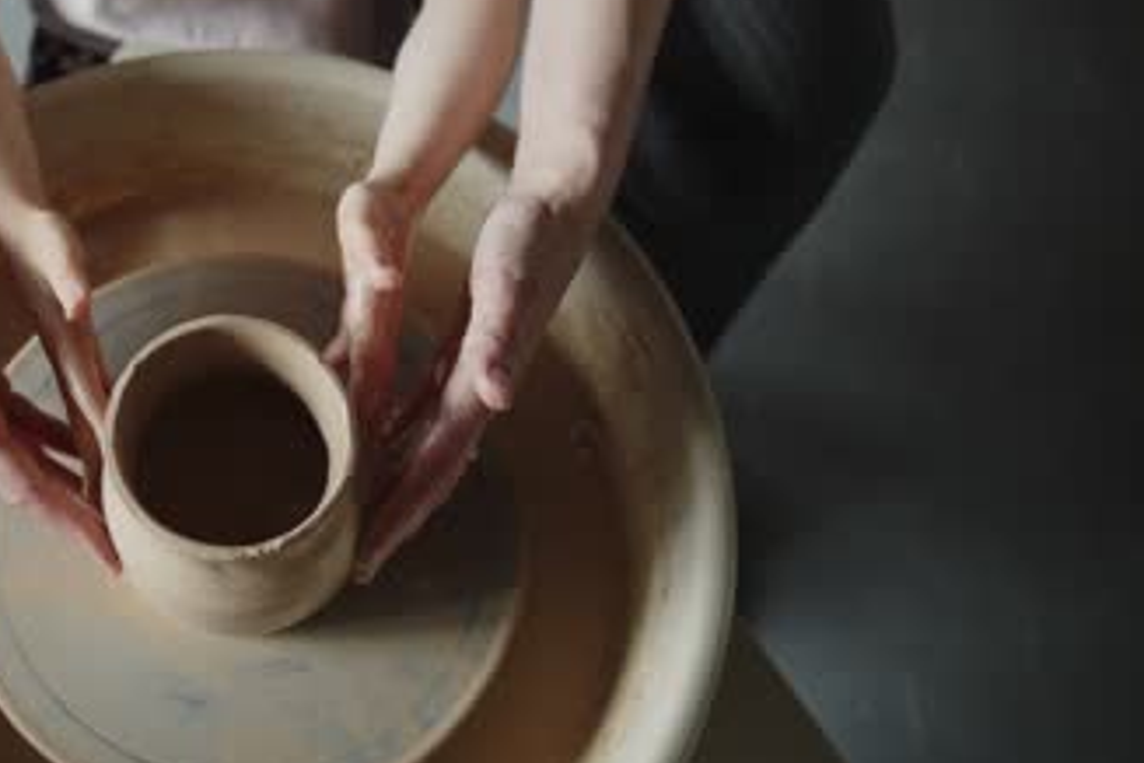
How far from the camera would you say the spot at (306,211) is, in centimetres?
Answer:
129.9 cm
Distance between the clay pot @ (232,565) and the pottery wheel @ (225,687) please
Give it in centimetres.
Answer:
12.4 cm
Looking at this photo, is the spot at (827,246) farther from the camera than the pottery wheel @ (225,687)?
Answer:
yep
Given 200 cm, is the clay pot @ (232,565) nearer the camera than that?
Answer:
yep
